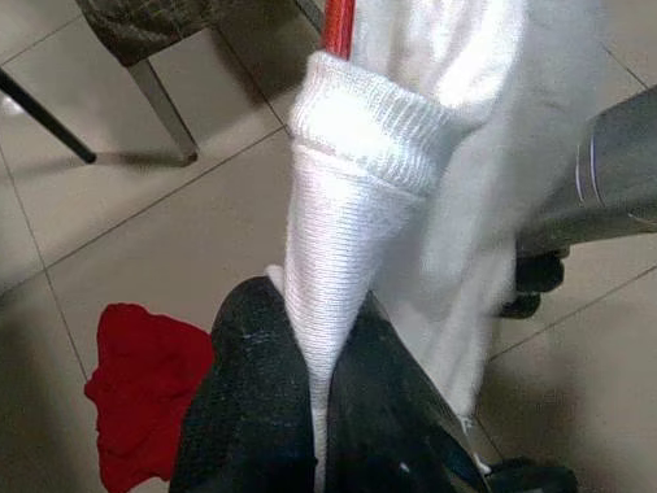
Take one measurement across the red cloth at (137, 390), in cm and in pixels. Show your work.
Actual span ~ 30.4 cm
Opposite edges: (104, 485), (164, 317)
Span in pixels = sqrt((164 - 104)**2 + (485 - 317)**2) = 178 px
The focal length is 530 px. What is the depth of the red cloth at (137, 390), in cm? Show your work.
Depth = focal length * actual span / span in pixels = 530 * 30.4 / 178 = 90.5 cm
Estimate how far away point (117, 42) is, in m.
0.721
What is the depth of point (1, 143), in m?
1.151
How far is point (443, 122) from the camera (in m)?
0.064
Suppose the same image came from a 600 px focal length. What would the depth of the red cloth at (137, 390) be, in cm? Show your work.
Depth = focal length * actual span / span in pixels = 600 * 30.4 / 178 = 102.5 cm
